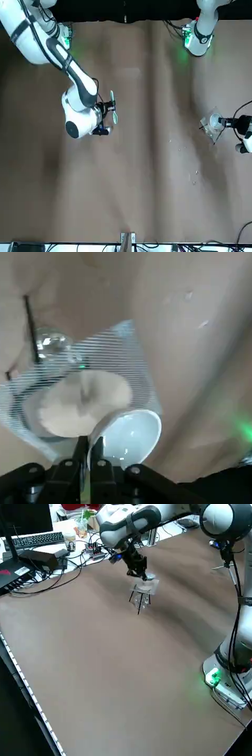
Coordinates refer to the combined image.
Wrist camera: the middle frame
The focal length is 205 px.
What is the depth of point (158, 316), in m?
0.301
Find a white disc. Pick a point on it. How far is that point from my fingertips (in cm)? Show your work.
Where the fingertips would meet: pixel (91, 446), depth ≈ 15.6 cm
White disc: pixel (83, 401), depth ≈ 17.4 cm
Forward = object depth - fingertip depth = 17.4 - 15.6 = 1.8 cm
Right of the fingertips ≈ -0.8 cm
Down from the fingertips ≈ -3.3 cm
Straight-line distance = √(forward² + right² + down²) = √(1.8² + (-0.8)² + (-3.3)²) = 3.8 cm
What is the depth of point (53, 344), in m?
0.270
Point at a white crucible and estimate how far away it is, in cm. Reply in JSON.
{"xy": [132, 433], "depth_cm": 15.8}
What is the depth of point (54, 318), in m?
0.253
